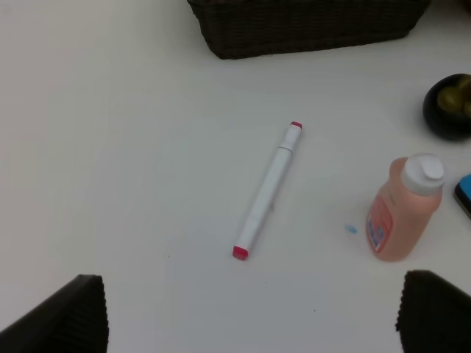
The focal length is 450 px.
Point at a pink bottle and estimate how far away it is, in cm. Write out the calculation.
Location: (406, 202)
Edge pixels: (377, 193), (430, 217)
Size in the image = sqrt((430 - 377)**2 + (217 - 193)**2) = 58 px
True size ~ 4.2 cm
Distance from the camera = focal length * true size / size in the image = 450 * 4.2 / 58 = 32.6 cm
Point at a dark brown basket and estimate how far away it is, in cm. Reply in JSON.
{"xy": [239, 29], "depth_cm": 45.2}
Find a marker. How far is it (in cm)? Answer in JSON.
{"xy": [274, 178], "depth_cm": 40.1}
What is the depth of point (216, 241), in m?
0.376
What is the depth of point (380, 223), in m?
0.351
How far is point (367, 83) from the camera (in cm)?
48.0
